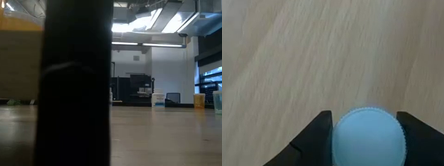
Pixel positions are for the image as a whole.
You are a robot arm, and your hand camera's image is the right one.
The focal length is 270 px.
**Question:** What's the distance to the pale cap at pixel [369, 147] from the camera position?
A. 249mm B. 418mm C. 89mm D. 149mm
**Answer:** C.

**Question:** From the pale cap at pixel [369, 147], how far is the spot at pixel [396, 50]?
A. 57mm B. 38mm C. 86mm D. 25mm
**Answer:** C.

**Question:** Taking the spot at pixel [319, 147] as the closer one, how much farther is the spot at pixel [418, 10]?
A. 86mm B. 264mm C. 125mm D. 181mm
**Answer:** A.

